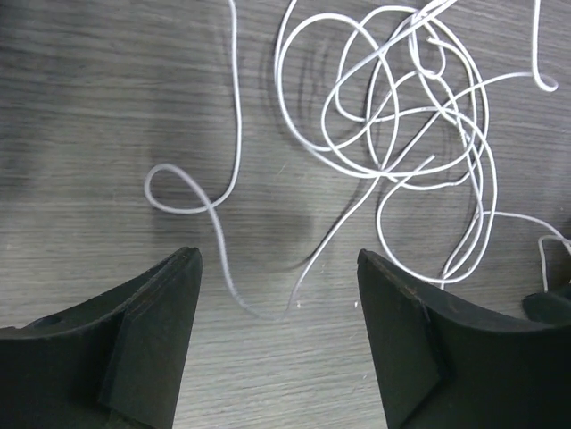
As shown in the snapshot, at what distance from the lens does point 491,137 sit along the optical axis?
0.199 meters

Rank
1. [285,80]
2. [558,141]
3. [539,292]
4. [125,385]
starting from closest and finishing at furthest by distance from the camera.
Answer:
[125,385]
[285,80]
[558,141]
[539,292]

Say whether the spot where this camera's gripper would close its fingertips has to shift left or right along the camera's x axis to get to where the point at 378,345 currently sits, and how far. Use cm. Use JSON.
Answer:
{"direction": "right", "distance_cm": 3.6}

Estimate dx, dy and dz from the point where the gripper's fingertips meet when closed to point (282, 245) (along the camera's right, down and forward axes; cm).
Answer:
(0.1, -0.4, 2.2)

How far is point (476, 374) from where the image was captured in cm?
6.1

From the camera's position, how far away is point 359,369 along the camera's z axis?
0.671 ft

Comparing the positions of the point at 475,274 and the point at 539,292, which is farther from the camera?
the point at 539,292

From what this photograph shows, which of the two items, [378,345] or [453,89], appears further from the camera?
[453,89]

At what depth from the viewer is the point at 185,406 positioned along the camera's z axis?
0.173 meters

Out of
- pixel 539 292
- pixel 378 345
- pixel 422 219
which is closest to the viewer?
pixel 378 345

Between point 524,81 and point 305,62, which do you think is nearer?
point 305,62

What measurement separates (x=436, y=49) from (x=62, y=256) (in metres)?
0.198

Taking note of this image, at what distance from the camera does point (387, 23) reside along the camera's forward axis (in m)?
0.164

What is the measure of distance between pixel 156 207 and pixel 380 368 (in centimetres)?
10.8

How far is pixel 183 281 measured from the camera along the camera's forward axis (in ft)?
0.417

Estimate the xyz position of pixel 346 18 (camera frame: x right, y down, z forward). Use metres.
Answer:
(0.024, -0.080, 0.141)

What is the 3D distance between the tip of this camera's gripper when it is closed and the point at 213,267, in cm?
3.4

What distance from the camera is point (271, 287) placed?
0.175 meters

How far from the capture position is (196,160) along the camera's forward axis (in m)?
0.150

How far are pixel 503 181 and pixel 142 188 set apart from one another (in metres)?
0.202

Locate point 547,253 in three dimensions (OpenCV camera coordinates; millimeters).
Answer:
(178, 25, 237)

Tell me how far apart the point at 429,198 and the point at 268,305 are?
0.347 ft

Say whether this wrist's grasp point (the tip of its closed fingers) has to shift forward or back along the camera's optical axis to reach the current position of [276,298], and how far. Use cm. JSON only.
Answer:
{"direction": "forward", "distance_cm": 2.8}

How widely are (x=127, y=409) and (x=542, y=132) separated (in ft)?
0.827

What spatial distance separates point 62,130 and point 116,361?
98mm

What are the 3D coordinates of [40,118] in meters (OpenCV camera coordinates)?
(-0.091, -0.036, 0.129)

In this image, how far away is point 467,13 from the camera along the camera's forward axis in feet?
0.580
